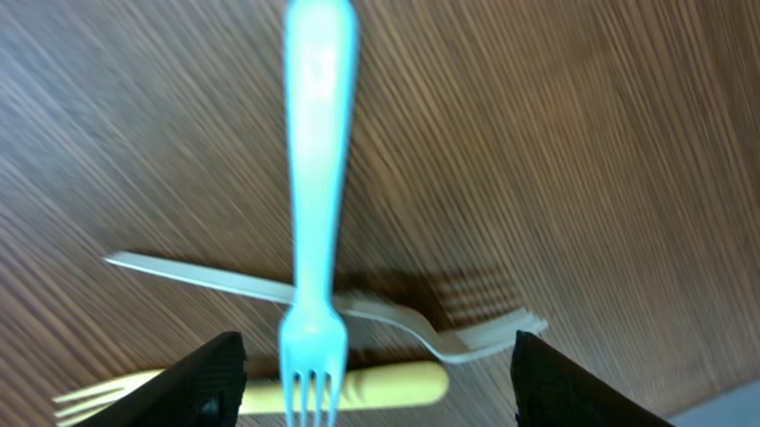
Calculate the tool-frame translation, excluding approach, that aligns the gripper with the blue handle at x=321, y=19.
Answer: 1.8 centimeters left / 7.4 centimeters up.
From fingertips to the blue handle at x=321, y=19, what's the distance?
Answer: 9.8 centimeters.
